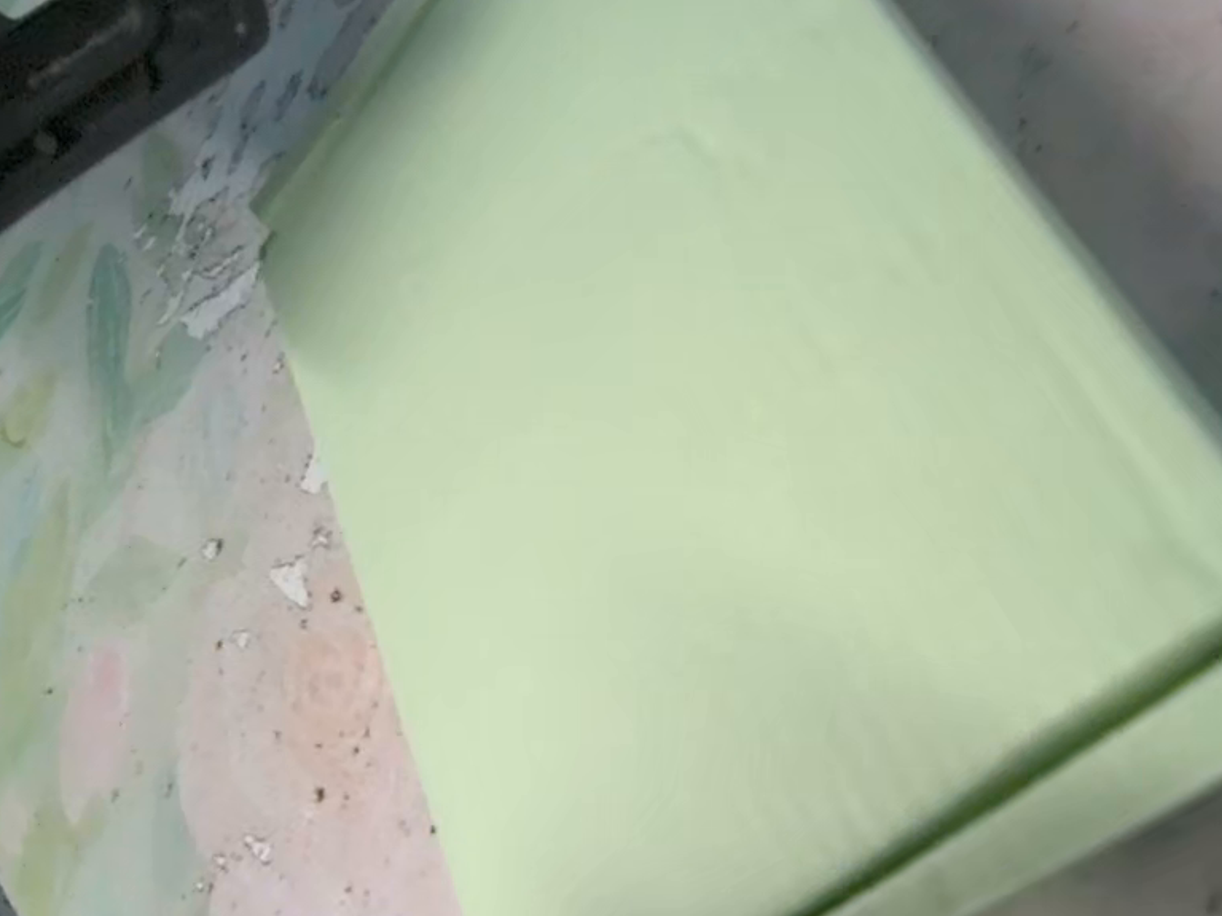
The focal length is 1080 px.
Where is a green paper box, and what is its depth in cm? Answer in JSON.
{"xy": [848, 593], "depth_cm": 11.0}
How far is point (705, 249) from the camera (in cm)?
12.7
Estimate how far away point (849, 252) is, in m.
0.116
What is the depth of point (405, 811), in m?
0.209
